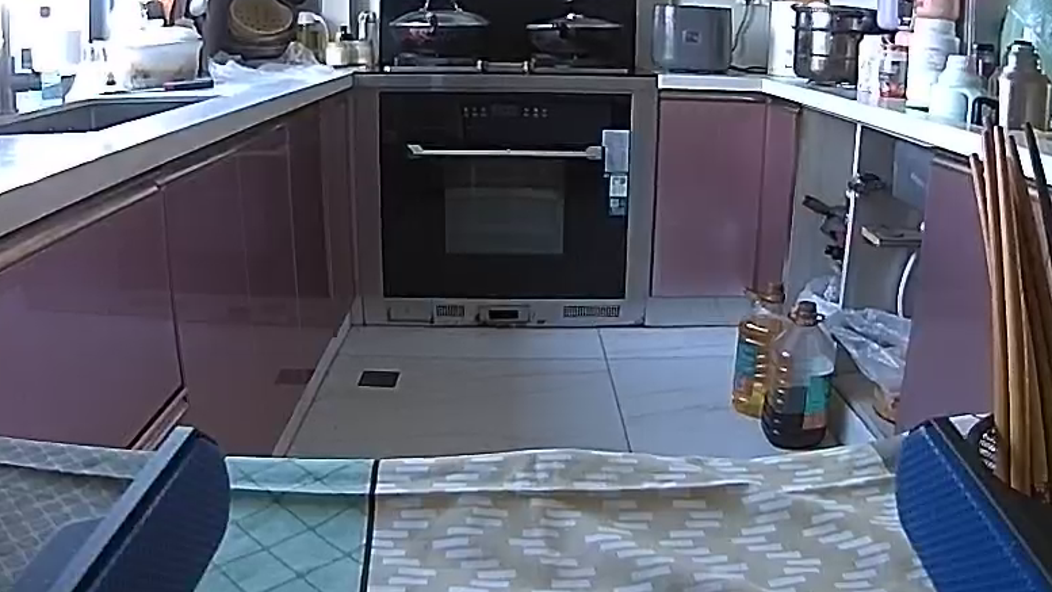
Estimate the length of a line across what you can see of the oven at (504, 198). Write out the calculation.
Actual size ≈ 83.1 cm
Opposite edges: (376, 197), (651, 201)
Apparent size = √((651 − 376)² + (201 − 197)²) = 275 px
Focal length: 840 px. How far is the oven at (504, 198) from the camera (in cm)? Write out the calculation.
Distance = focal length × actual size ÷ apparent size = 840 × 83.1 ÷ 275 = 253.8 cm
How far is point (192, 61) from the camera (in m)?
2.040
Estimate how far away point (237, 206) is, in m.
1.429
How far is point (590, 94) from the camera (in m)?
2.453
